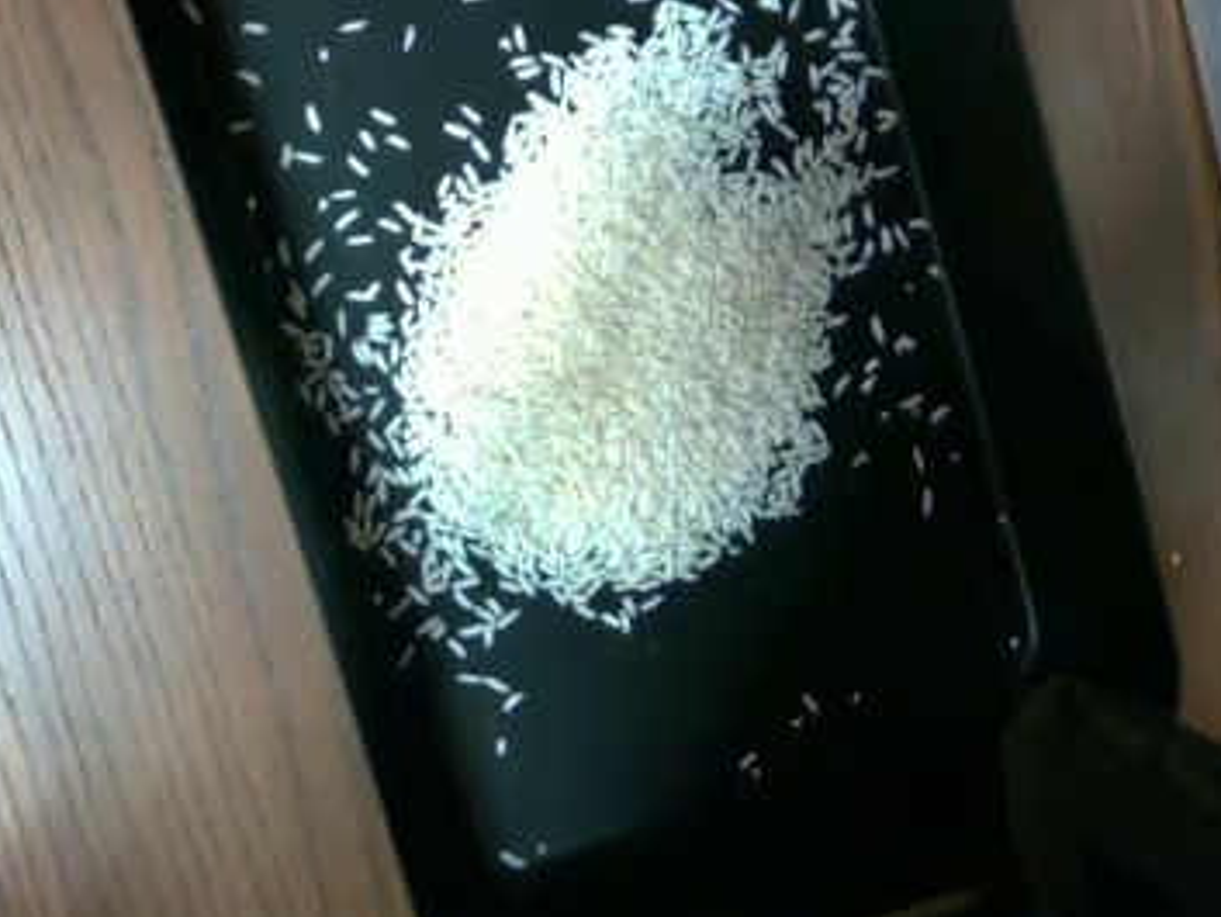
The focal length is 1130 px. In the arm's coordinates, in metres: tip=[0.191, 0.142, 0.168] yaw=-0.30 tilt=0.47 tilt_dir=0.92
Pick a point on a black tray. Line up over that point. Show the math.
Black tray: pixel (901, 614)
Where the gripper would land: (346, 472)
Gap right in the picture ≈ 0.143 m
Gap up in the picture ≈ -0.039 m
Picture right, in the arm's axes = (cos(yaw), sin(yaw)) = (cos(-0.30), sin(-0.30)) = (0.955, -0.296)
Picture up, in the arm's axes = (-sin(yaw), cos(yaw)) = (0.296, 0.955)
Move = gap right × picture right + gap up × picture up = 0.143 × (0.955, -0.296) + (-0.039) × (0.296, 0.955) = (0.125, -0.080) m
Goal = tip + move = (0.191, 0.142) + (0.125, -0.080) = (0.316, 0.062) m
Length of the move = √(0.125² + (-0.080)²) = 0.148 m
Lined up to begin with (within 0.02 m)? 0.148 ≥ 0.02, so no
